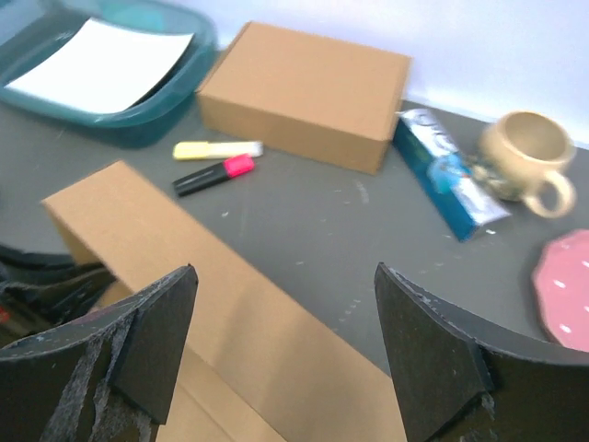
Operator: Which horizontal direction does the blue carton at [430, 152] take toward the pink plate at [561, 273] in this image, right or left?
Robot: right
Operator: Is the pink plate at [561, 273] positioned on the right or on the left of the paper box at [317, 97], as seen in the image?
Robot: right
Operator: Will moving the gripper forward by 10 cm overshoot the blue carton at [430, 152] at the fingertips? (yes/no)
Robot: no
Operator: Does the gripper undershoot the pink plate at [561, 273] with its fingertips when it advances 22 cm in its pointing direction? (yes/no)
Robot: no
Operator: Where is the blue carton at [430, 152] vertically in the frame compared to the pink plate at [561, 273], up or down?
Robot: up
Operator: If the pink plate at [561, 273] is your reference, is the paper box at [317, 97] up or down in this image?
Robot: up
